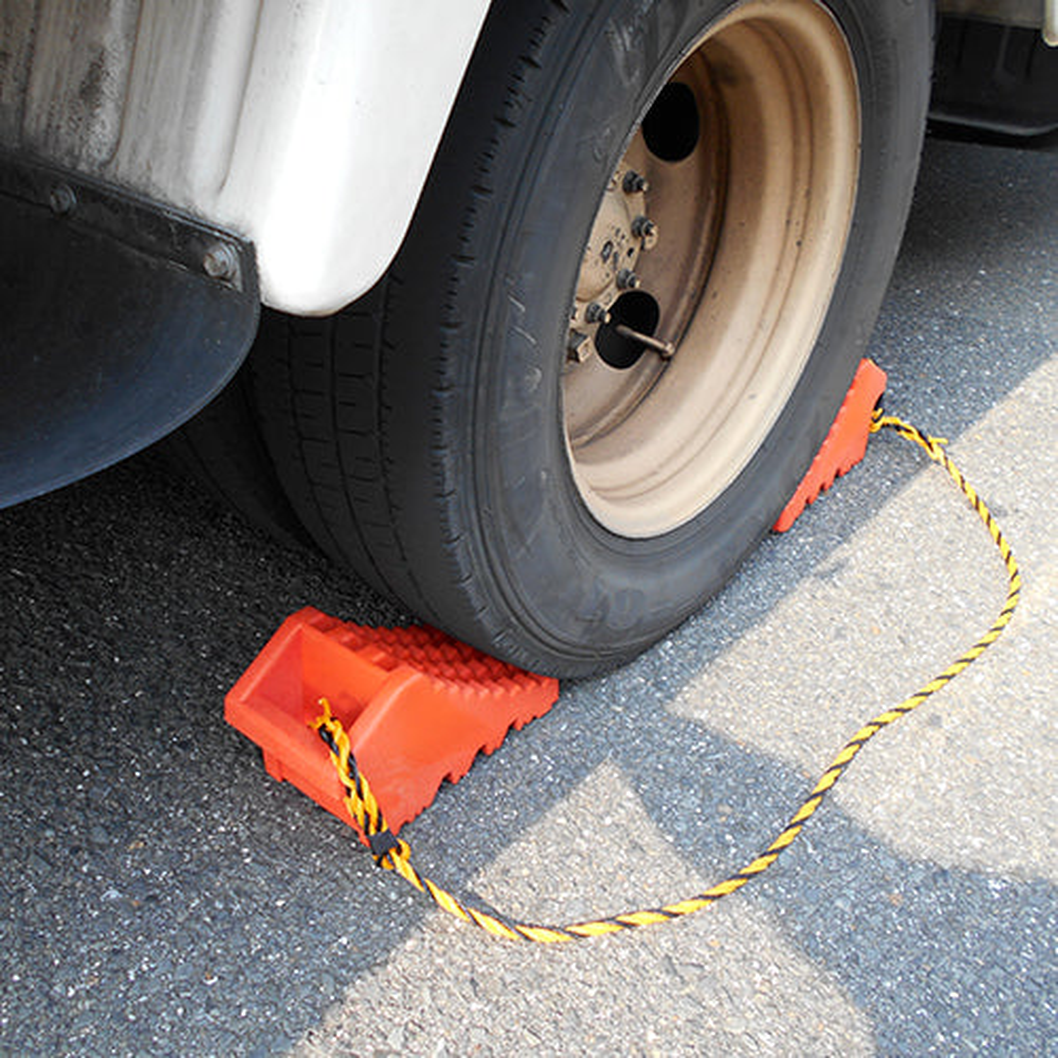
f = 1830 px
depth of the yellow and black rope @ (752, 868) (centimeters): 214.2
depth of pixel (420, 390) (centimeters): 188.7
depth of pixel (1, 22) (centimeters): 170.4
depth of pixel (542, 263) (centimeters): 188.0
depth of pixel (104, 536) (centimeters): 247.7
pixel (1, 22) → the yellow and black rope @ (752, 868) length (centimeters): 122.9
